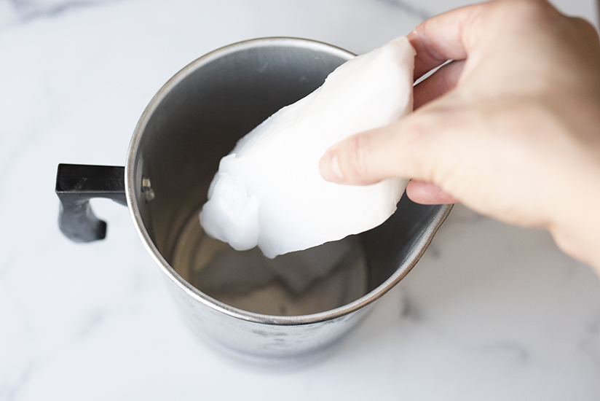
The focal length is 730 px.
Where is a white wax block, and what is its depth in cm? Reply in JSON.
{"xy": [292, 155], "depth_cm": 32.6}
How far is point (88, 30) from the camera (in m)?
0.452
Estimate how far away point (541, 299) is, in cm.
41.6
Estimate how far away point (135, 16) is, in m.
0.456
